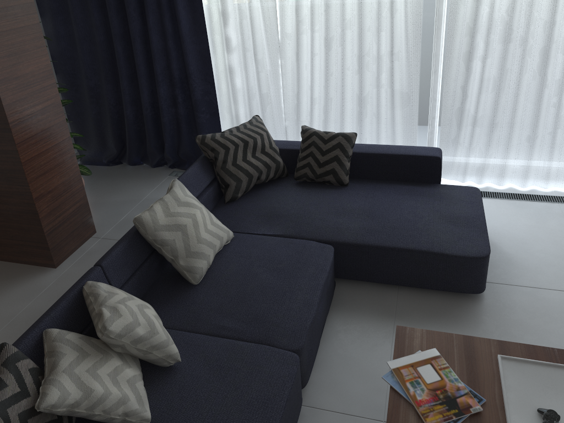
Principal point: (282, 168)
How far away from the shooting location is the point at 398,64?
12.4ft

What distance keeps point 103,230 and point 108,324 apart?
199 cm

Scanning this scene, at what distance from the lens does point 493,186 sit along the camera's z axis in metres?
3.90

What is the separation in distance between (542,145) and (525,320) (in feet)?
5.41

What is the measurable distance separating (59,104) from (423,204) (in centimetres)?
247

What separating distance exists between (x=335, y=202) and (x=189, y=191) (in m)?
0.95

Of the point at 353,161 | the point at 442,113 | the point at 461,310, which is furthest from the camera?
the point at 442,113

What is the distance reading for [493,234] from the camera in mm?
3294

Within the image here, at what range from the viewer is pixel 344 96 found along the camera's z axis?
3976 millimetres

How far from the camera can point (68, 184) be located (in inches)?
132

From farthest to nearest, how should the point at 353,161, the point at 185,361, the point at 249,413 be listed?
the point at 353,161, the point at 185,361, the point at 249,413

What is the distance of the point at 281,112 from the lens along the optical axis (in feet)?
13.8

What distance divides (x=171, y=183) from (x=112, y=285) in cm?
69

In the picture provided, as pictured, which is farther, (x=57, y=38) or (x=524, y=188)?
(x=57, y=38)

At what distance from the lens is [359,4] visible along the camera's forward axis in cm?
361

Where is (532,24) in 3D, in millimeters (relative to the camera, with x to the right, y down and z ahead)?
(1724, -989, 3351)

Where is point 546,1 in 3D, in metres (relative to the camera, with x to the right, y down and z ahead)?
(1.78, -1.12, 3.28)

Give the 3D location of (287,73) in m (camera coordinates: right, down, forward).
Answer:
(0.05, -0.79, 4.05)

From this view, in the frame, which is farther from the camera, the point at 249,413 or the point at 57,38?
the point at 57,38

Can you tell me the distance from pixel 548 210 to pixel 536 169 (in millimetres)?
401

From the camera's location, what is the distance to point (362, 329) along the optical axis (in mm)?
2591

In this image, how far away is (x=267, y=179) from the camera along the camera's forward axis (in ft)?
11.3

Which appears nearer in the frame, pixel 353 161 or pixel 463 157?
pixel 353 161
